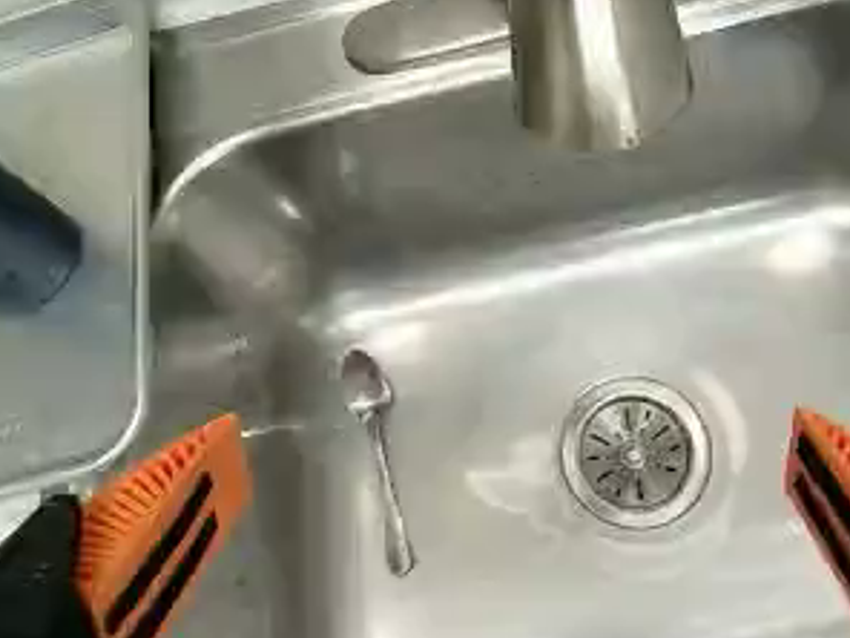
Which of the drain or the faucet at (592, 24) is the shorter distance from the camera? faucet
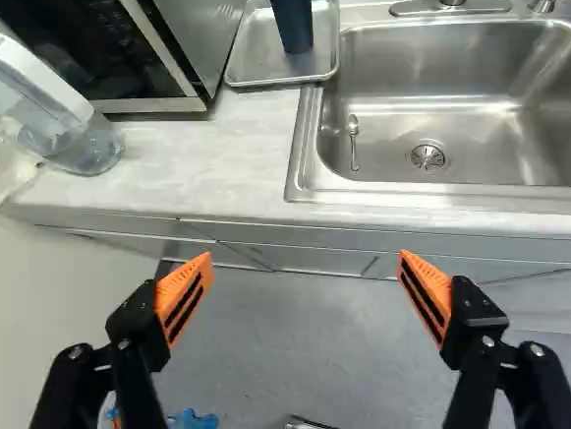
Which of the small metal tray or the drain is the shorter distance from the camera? small metal tray
